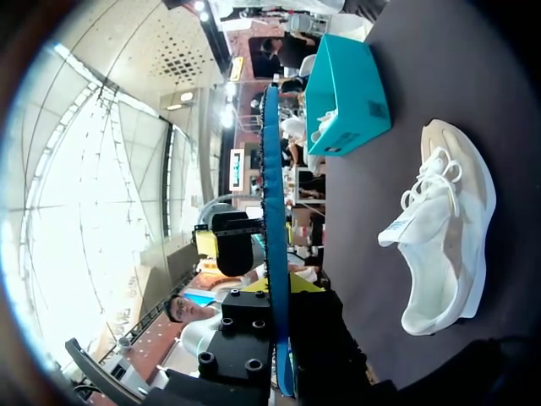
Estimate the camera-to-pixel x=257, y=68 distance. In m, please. 4.57
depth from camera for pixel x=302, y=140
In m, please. 2.30
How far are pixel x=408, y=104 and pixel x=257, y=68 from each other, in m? 6.32
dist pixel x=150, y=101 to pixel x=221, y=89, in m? 2.65
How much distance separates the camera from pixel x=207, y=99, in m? 4.96
